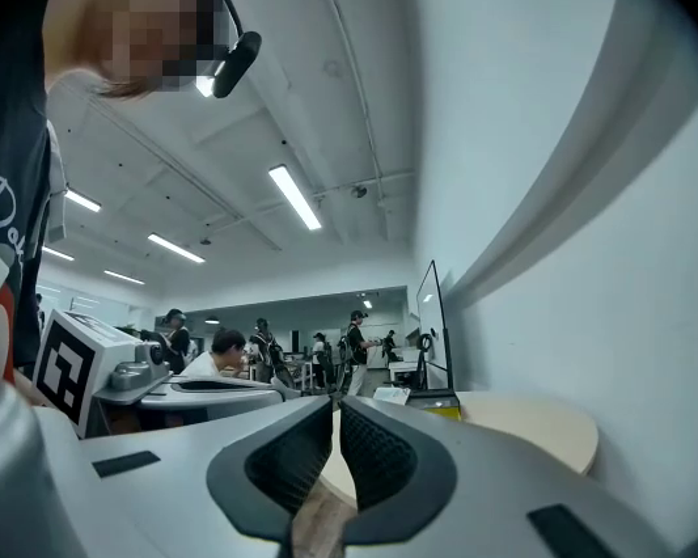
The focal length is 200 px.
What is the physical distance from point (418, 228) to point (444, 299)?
119.8 centimetres

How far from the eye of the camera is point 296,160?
2423 millimetres

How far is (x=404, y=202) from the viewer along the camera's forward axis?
9.617ft

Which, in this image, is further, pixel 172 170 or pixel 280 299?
pixel 280 299

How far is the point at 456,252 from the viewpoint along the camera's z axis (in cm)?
137.9

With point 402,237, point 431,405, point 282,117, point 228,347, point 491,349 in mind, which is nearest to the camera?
point 431,405

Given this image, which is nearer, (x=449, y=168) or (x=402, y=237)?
(x=449, y=168)

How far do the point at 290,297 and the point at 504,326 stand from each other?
3736mm

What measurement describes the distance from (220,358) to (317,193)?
2272mm

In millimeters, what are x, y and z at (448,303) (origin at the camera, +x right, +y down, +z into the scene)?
(1172, 271, 2187)

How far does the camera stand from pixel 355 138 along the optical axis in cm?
210.5

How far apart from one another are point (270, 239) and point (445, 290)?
3.586 meters

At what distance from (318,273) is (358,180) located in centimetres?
201.1

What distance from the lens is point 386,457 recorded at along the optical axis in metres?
0.067

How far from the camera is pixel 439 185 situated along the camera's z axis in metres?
1.497

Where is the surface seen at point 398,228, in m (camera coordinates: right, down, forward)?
(0.915, -0.932, 3.568)

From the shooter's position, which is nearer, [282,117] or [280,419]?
[280,419]

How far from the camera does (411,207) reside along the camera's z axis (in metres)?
2.933

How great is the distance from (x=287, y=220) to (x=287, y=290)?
1.456m

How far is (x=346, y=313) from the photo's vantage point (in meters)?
5.016

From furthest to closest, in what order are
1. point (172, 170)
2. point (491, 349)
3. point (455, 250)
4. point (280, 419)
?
point (172, 170) → point (455, 250) → point (491, 349) → point (280, 419)

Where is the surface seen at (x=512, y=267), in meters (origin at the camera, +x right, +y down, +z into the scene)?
(0.890, -0.076, 0.915)

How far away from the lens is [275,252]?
14.519ft
